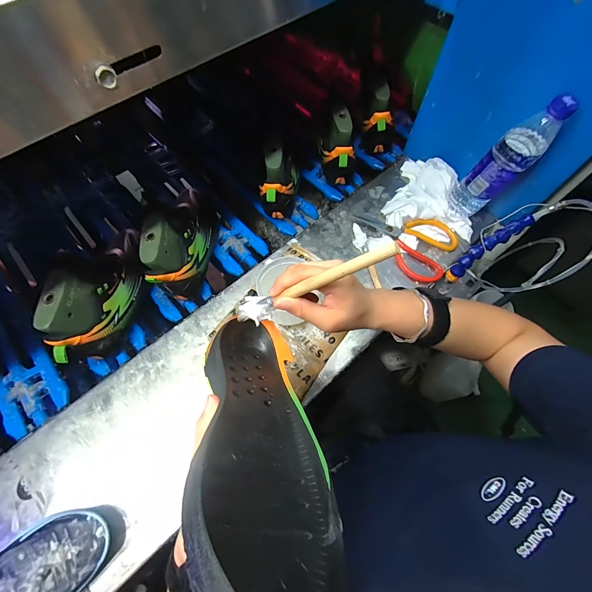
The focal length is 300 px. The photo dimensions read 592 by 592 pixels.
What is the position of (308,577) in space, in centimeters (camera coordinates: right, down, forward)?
(0.7, 14.9, 15.8)

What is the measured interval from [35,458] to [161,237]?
0.357 metres

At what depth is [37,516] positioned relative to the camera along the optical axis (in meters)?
0.397

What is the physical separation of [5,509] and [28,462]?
0.057m

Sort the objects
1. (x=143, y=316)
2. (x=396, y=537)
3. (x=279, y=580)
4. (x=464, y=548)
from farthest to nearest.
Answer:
(x=143, y=316) → (x=396, y=537) → (x=464, y=548) → (x=279, y=580)

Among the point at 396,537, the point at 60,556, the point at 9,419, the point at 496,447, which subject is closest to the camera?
the point at 396,537

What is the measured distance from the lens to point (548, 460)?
20.4 cm

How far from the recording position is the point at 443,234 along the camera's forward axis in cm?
58.4

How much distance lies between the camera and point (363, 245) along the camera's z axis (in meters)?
0.562

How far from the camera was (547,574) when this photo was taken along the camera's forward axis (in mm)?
160

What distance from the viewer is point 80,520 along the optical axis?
379 mm

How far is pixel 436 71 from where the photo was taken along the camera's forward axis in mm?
528

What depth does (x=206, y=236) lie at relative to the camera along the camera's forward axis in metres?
0.567

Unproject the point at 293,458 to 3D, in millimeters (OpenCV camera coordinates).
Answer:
(-2, 127, 233)

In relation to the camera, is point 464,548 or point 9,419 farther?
point 9,419

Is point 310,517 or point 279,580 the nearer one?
point 279,580

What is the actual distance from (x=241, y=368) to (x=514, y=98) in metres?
0.593

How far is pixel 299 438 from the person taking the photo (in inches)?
9.78

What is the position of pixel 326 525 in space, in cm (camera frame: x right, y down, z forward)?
(1.9, 14.5, 18.8)

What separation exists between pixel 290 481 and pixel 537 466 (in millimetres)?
170

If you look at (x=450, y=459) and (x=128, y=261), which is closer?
(x=450, y=459)

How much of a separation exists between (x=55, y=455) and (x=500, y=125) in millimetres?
868

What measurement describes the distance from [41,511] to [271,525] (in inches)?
16.55
